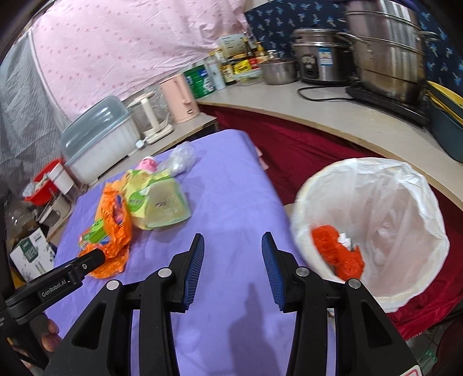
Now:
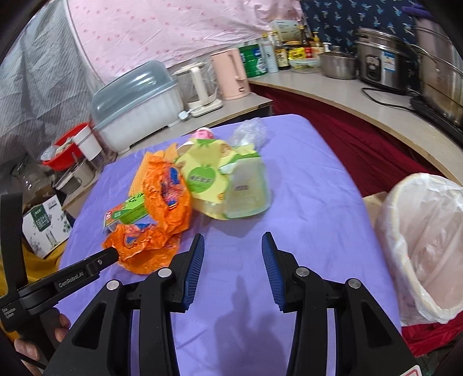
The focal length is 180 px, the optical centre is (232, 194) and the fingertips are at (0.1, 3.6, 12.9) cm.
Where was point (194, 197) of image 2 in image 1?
[132, 215]
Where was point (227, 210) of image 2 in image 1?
[147, 222]
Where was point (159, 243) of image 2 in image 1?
[113, 253]
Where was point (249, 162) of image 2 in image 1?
[163, 183]
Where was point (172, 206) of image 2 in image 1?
[120, 224]
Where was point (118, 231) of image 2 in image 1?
[87, 249]
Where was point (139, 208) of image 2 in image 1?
[101, 230]
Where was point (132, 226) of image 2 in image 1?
[98, 244]
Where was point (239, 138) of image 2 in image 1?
[167, 163]
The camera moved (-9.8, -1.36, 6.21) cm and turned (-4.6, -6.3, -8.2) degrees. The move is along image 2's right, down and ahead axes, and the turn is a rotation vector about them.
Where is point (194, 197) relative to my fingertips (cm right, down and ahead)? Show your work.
In image 1: (132, 215)
Lens distortion: too large to triangulate
Depth by eye ≈ 24.7 cm
Right of the camera = (x − centre x) × depth ÷ focal length = (194 − 232) × 24.7 ÷ 180 = -5.2 cm
Down from the camera = (y − centre y) × depth ÷ focal length = (197 − 194) × 24.7 ÷ 180 = 0.4 cm
Offset = (right, down, depth) − fingertips = (-5.2, 0.4, 24.7) − (0.1, 3.6, 12.9) = (-5.3, -3.2, 11.8) cm
Is that point where the fingertips would close? no
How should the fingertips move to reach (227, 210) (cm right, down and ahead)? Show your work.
In image 1: (147, 222)
Lens distortion: too large to triangulate
Depth by eye ≈ 20.5 cm
Right of the camera = (x − centre x) × depth ÷ focal length = (227 − 232) × 20.5 ÷ 180 = -0.6 cm
Down from the camera = (y − centre y) × depth ÷ focal length = (210 − 194) × 20.5 ÷ 180 = 1.8 cm
Offset = (right, down, depth) − fingertips = (-0.6, 1.8, 20.5) − (0.1, 3.6, 12.9) = (-0.7, -1.8, 7.6) cm
Is that point where the fingertips would close? no
